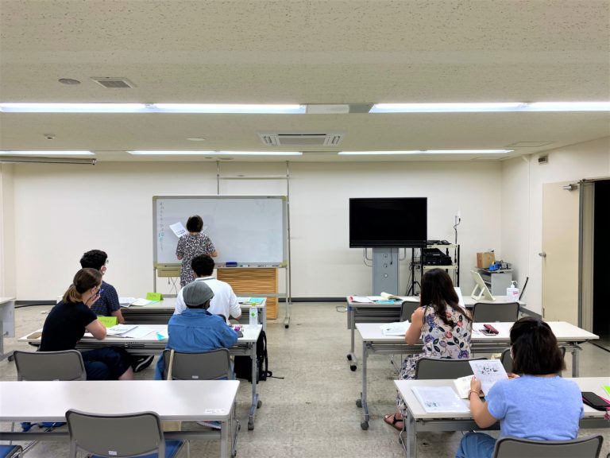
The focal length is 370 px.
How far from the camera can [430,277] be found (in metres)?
2.57

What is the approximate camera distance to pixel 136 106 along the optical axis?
314 centimetres

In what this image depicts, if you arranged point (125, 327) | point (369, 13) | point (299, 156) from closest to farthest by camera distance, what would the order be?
point (369, 13) → point (125, 327) → point (299, 156)

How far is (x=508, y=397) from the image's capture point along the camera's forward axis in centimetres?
153

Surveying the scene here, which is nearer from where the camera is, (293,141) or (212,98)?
(212,98)

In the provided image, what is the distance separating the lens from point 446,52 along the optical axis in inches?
80.9

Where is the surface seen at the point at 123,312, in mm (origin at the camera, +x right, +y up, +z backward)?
(-1905, -871, -3912)

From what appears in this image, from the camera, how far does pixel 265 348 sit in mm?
3750

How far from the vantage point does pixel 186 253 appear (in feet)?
16.2

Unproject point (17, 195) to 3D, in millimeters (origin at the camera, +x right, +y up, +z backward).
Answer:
(-5195, 609, -6723)

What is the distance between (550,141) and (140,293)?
6797 millimetres

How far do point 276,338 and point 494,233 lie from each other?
4506 mm

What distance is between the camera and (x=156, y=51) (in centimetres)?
204

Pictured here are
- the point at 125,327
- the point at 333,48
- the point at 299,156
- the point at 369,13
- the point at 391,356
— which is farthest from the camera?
the point at 299,156

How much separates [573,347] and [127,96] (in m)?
4.09

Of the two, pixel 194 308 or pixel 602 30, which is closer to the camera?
pixel 602 30

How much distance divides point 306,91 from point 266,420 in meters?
2.55

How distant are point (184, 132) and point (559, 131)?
413 centimetres

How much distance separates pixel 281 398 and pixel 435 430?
177 cm

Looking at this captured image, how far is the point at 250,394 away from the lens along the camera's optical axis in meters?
3.39

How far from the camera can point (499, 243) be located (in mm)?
6855

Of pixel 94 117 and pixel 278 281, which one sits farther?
pixel 278 281

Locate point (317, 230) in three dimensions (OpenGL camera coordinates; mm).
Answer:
(227, -37, -6871)
